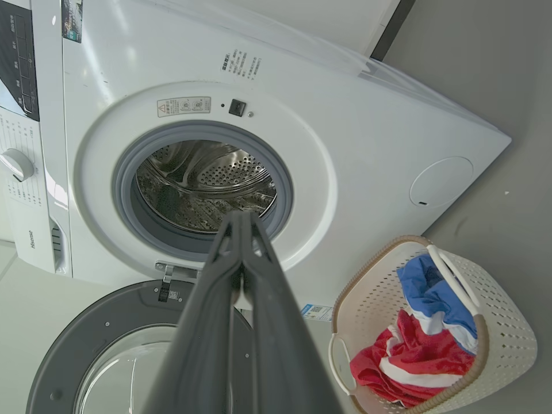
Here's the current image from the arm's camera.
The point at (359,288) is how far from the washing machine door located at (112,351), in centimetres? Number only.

51.3

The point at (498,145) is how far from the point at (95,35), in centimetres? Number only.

63.3

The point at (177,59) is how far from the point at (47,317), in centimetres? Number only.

107.3

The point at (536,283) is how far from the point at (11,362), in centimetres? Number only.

132.7

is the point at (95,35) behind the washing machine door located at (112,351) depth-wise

Nope.

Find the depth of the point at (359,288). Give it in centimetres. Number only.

62.2

